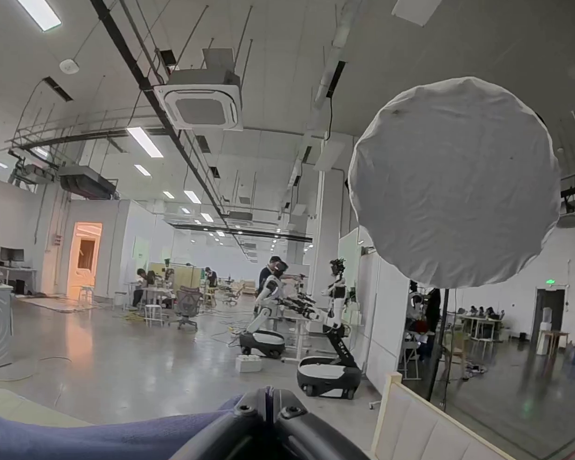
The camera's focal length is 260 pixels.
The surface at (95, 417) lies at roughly 4 ft from the camera.
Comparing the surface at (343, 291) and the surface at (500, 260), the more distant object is the surface at (343, 291).
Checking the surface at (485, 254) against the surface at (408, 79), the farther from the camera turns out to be the surface at (408, 79).
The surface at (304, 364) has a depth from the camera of 9 ft.
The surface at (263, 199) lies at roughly 27 ft from the camera.
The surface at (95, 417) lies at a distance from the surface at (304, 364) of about 7 ft.
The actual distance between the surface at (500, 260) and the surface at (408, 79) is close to 16 ft.
